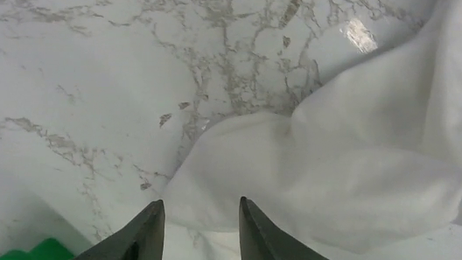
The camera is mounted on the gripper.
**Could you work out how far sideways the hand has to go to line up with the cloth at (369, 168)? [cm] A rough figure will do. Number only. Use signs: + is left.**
-9

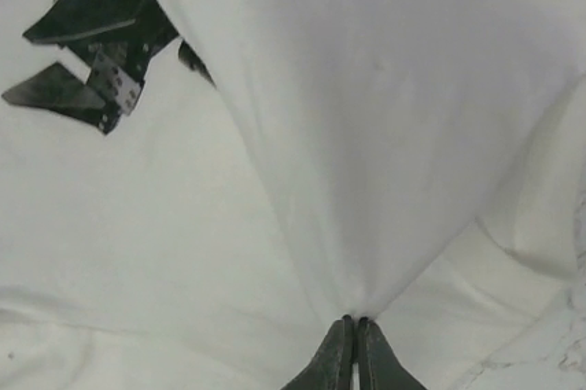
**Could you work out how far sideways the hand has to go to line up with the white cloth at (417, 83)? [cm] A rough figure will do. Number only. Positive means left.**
-3

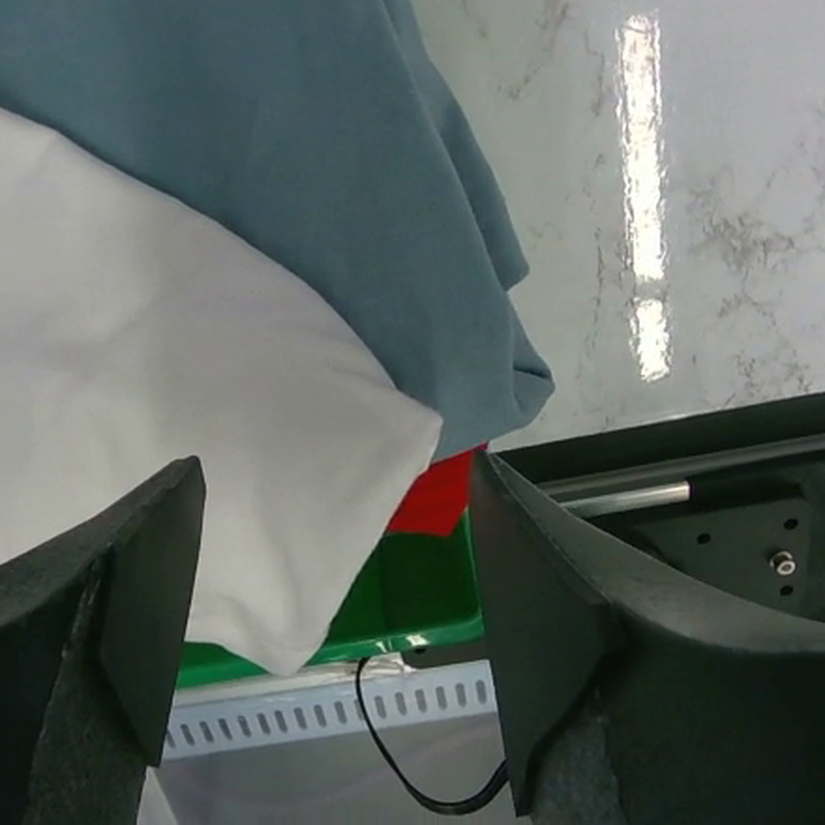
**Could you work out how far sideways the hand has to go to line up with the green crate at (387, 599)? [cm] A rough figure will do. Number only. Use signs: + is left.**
-2

